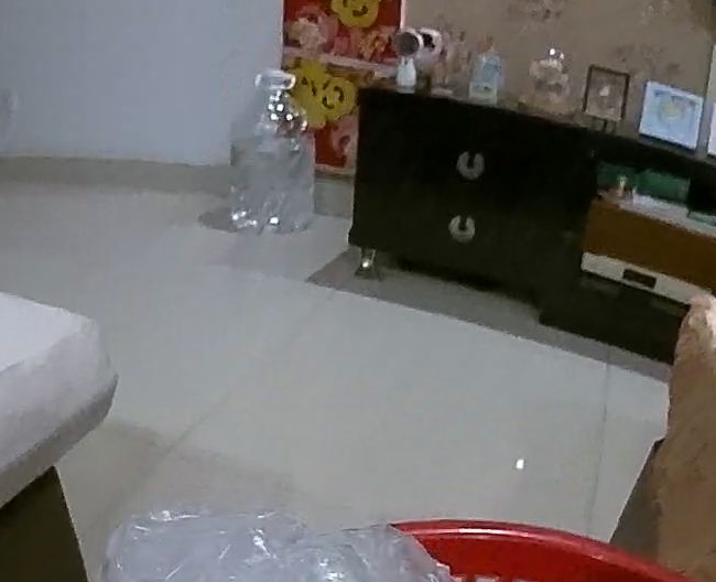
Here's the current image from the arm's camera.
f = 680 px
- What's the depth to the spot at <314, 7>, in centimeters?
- 178.2 cm
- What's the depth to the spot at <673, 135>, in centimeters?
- 126.7 cm
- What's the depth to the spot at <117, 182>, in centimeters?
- 219.2 cm
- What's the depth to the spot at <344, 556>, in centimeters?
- 11.7 cm
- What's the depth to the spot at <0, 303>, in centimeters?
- 40.4 cm
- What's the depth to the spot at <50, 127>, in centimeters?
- 227.1 cm
